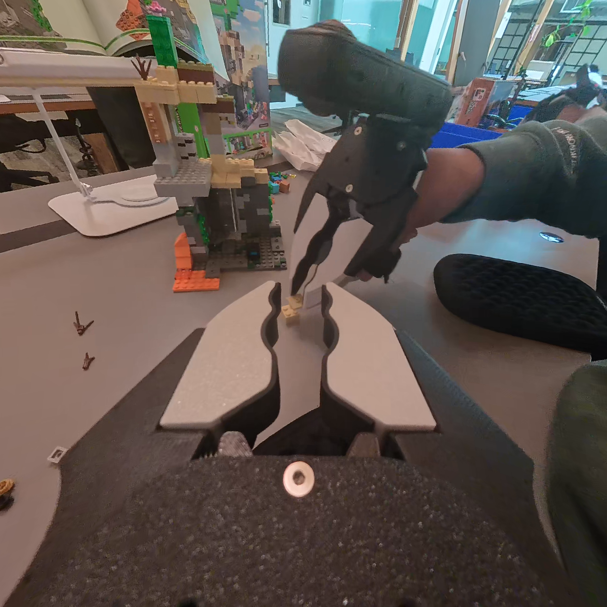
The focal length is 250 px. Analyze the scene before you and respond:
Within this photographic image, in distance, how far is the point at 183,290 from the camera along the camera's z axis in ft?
0.909

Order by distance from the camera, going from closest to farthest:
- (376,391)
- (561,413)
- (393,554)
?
(393,554) → (376,391) → (561,413)

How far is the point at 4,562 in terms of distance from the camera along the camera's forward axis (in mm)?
130

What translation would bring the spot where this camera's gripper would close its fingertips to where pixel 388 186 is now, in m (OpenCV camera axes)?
(0.059, -0.070, 0.029)

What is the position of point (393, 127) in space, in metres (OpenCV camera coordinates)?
(0.060, -0.118, 0.171)

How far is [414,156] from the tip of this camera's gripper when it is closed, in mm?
114

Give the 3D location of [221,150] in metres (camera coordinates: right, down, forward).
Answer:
(-0.093, -0.173, 0.288)

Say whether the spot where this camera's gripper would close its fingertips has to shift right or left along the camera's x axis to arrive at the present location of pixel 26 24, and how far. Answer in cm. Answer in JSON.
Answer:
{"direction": "left", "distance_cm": 27.4}

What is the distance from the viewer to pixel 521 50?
4141mm

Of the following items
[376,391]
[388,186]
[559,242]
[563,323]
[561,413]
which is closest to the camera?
[376,391]

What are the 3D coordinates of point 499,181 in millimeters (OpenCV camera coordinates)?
(157, -97, 204)

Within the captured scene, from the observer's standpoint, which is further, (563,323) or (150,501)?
(563,323)

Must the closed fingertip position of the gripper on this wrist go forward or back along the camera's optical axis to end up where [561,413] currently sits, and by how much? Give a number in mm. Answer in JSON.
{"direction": "forward", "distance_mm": 53}

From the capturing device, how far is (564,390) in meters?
0.216

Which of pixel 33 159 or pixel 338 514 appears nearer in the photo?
pixel 338 514

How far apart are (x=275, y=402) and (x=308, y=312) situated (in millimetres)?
197

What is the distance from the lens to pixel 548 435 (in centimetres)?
19.7

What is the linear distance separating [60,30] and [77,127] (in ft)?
4.657

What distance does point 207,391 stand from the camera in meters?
0.070

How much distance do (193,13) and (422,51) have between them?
21.465 ft

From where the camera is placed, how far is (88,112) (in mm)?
1263

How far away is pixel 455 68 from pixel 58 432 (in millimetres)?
1212

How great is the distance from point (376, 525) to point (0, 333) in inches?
13.18

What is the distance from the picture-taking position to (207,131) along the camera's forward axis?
27.4cm

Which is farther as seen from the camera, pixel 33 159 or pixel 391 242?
pixel 33 159

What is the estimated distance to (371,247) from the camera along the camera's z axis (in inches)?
7.21
